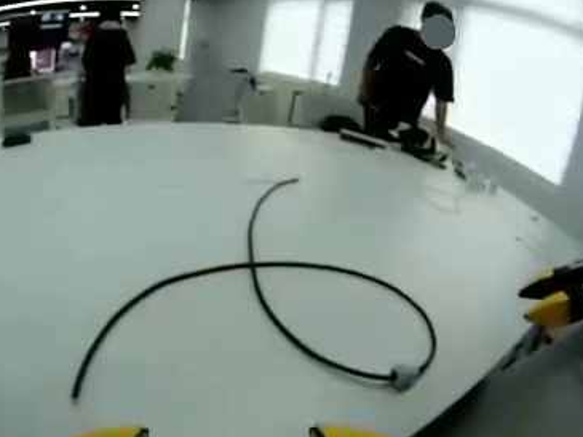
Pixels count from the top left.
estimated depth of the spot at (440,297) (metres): 0.485
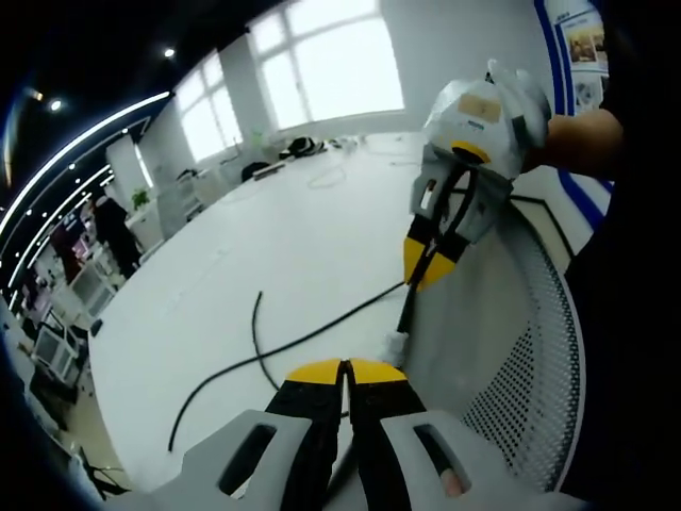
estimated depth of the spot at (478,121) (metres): 0.093
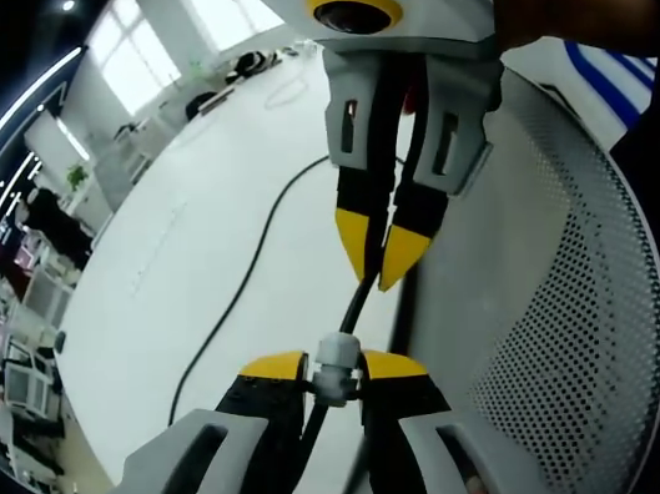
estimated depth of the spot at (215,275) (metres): 0.431
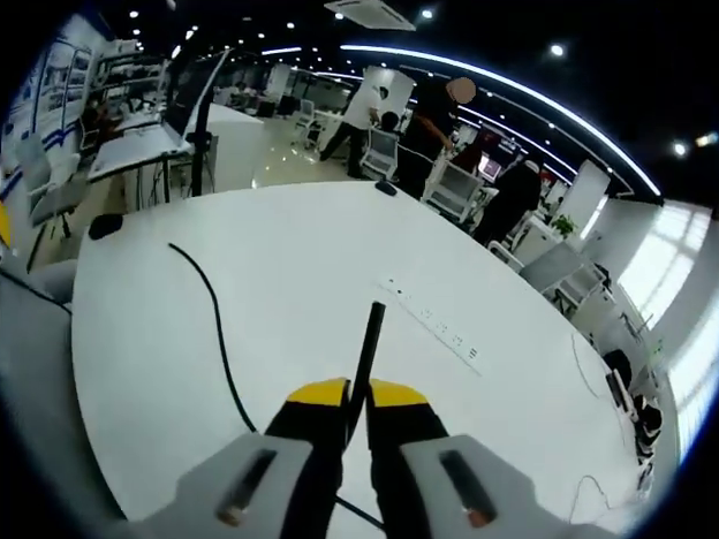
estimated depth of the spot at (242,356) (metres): 0.279
